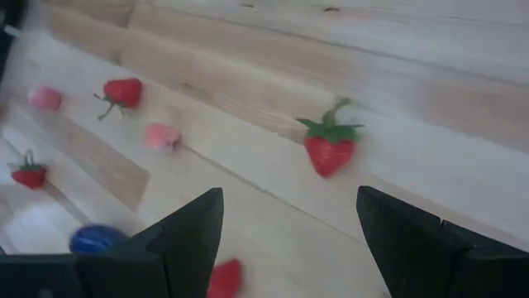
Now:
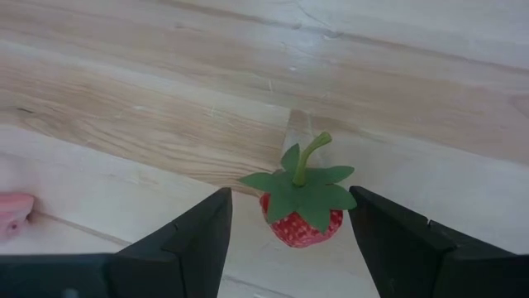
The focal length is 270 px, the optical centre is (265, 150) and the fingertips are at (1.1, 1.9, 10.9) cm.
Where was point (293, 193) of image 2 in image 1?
[325, 133]
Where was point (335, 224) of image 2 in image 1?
[347, 152]
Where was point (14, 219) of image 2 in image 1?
[169, 139]
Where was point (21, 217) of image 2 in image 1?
[172, 140]
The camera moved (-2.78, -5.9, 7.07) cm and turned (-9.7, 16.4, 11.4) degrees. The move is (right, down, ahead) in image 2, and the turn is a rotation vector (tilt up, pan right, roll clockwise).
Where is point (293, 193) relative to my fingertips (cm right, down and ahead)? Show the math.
In image 1: (325, 133)
Lens distortion: small
With the camera's turn undone = (325, 133) rotated by (9.7, -16.4, -11.4) degrees = (238, 83)
Disparity in y = 83 - 193 = -110 px
Pixels from centre = 83 - 150 = -67 px
Depth = (focal length × move down - pixels from centre × move ahead) / disparity = (270 × (-5.9) - (-67) × 7.07) / (-110) = (-1593 - (-473.69)) / (-110) = -1119.31 / (-110) = 10.2 cm
Right of the camera = (x - centre x) × depth / focal length = (293 - 265) × 10.2 / 270 = 1.1 cm
Down from the camera = (y - centre y) × depth / focal length = (193 - 150) × 10.2 / 270 = 1.6 cm
From the fingertips = (right, down, depth) - fingertips = (1.1, 1.6, 10.2) - (1.1, 1.9, 10.9) = (0.0, -0.3, -0.7) cm
Is that point where the fingertips would close? yes
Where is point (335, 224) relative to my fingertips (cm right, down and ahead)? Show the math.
In image 1: (347, 152)
Lens distortion: small
With the camera's turn undone = (347, 152) rotated by (9.7, -16.4, -11.4) degrees = (263, 98)
Disparity in y = 98 - 224 = -126 px
Pixels from centre = 98 - 150 = -52 px
Depth = (focal length × move down - pixels from centre × move ahead) / disparity = (270 × (-5.9) - (-52) × 7.07) / (-126) = (-1593 - (-367.64)) / (-126) = -1225.36 / (-126) = 9.7 cm
Right of the camera = (x - centre x) × depth / focal length = (335 - 265) × 9.7 / 270 = 2.5 cm
Down from the camera = (y - centre y) × depth / focal length = (224 - 150) × 9.7 / 270 = 2.7 cm
From the fingertips = (right, down, depth) - fingertips = (2.5, 2.7, 9.7) - (1.1, 1.9, 10.9) = (1.4, 0.8, -1.2) cm
Is that point where the fingertips would close? yes
